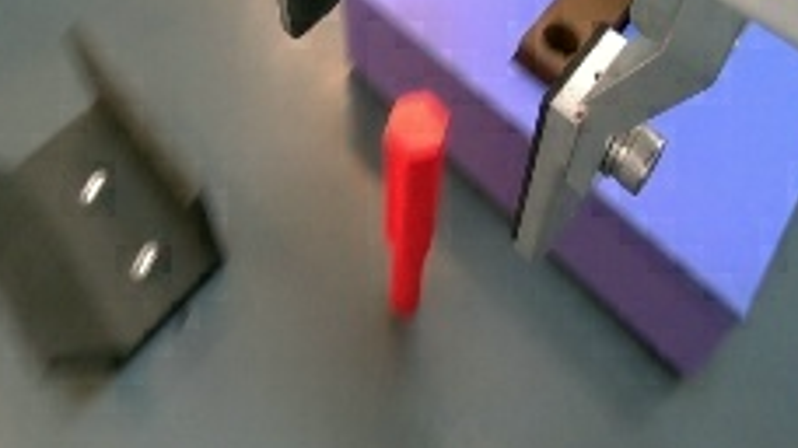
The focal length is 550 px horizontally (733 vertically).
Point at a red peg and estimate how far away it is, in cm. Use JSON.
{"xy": [418, 120], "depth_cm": 19.4}
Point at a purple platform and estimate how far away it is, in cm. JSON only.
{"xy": [442, 5], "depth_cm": 29.0}
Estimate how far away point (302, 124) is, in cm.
32.4
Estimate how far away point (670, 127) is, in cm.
25.5
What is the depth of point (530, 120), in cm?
25.6
